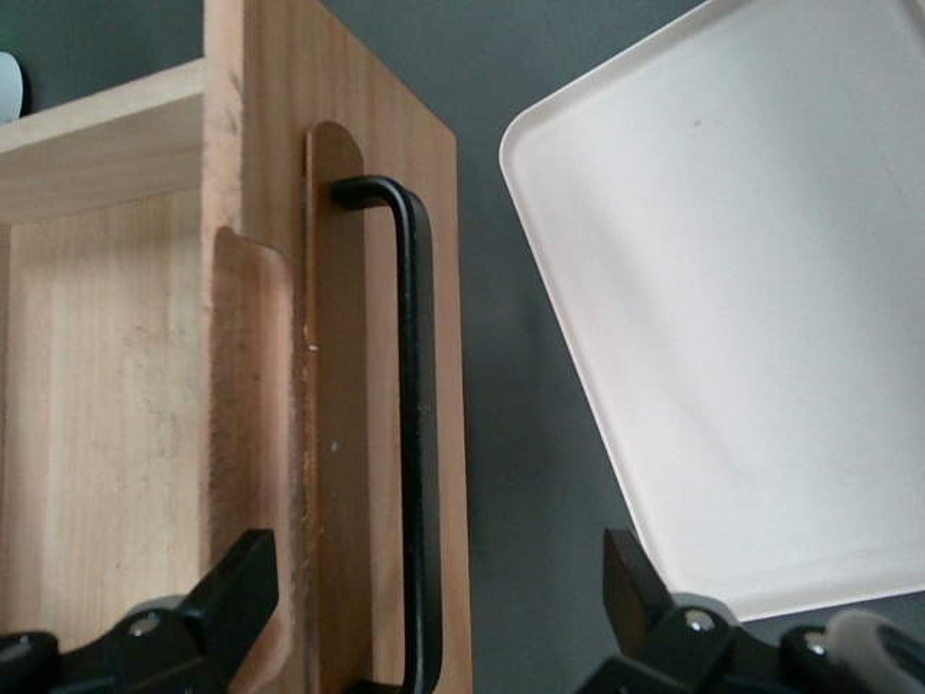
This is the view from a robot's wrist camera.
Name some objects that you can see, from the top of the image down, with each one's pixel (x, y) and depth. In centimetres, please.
white plastic tray: [723, 217]; 37.4 cm
wooden drawer box: [153, 230]; 30.1 cm

